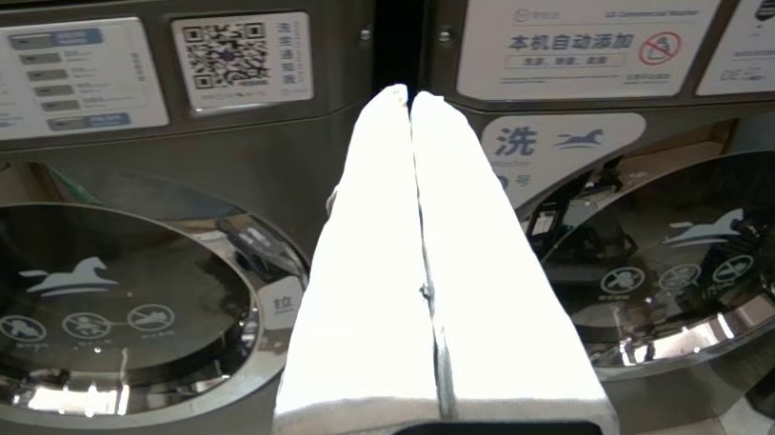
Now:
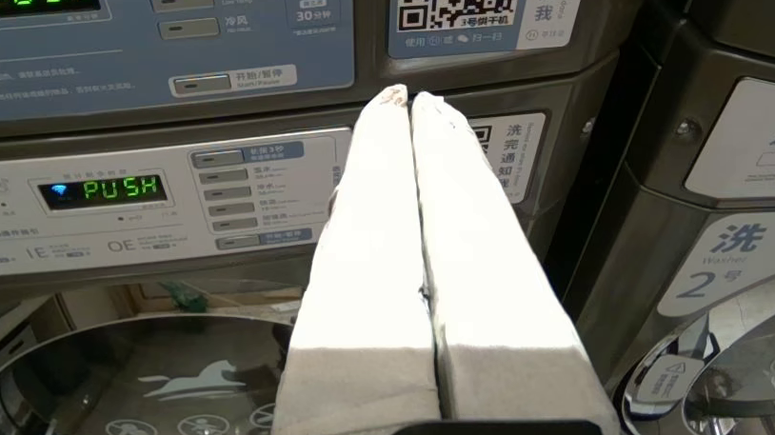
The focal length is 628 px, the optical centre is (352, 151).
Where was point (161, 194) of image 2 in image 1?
out of view
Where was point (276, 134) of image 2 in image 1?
[76, 21]
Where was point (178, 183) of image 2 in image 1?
[2, 63]
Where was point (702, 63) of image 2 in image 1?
out of view
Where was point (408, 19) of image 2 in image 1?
out of view
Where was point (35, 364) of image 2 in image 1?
out of view
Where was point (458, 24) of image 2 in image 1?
out of view
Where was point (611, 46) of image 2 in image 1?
out of view
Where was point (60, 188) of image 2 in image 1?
out of view
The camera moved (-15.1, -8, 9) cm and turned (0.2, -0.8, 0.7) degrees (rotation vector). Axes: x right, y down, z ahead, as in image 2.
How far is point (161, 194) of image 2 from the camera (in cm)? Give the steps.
Match in image 1: out of view, so can't triangulate
Depth by eye: about 38.7 cm
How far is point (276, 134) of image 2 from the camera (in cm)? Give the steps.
Match in image 1: (76, 21)
Lens distortion: small
Without the rotation = (76, 21) rotated by (-0.2, 0.8, -0.7) degrees = (85, 27)
Parallax in x = 85 - 276 = -191 px
Pixels from centre = 85 - 352 = -267 px
Depth = (focal length * move right - pixels from centre * move ahead) / parallax = (628 * (-15.1) - (-267) * 9) / (-191) = (-9482.8 - (-2403)) / (-191) = -7079.8 / (-191) = 37.1 cm
